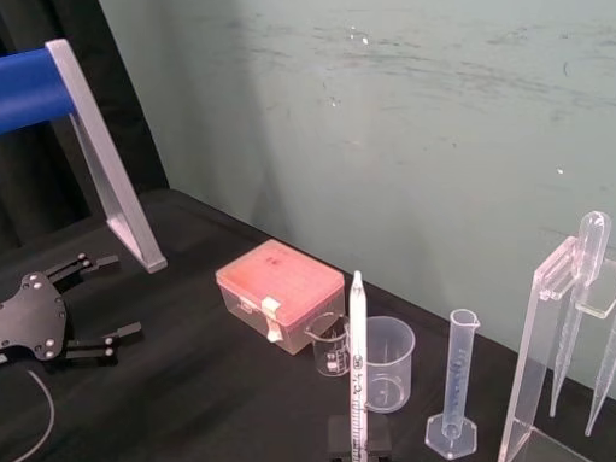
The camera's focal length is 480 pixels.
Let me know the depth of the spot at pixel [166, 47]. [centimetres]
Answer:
118.6
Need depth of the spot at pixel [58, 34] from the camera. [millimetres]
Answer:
806
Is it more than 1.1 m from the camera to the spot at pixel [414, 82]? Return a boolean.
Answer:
false
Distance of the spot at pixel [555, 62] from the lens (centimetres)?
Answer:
54.8
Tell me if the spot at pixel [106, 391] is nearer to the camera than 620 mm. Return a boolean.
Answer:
true
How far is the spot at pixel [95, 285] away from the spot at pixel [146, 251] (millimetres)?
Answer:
81
